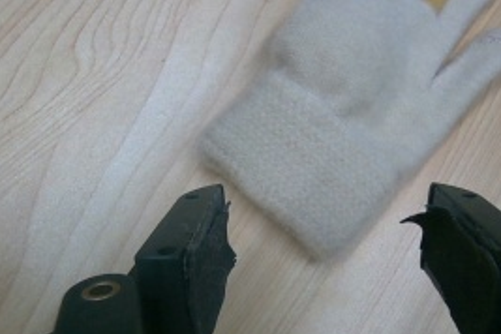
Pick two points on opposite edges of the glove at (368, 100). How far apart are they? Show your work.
Physical span ≈ 8.8 cm
Opposite edges: (282, 26), (430, 153)
Apparent span = √((430 − 282)² + (153 − 26)²) = 195 px
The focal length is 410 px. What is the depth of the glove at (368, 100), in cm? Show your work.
Distance from the camera = focal length × physical span ÷ apparent span = 410 × 8.8 ÷ 195 = 18.5 cm
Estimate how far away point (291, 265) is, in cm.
17.4
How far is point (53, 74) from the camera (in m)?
0.17
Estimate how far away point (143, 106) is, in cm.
17.8
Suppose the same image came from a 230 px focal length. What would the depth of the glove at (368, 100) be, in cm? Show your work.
Distance from the camera = focal length × physical span ÷ apparent span = 230 × 8.8 ÷ 195 = 10.4 cm
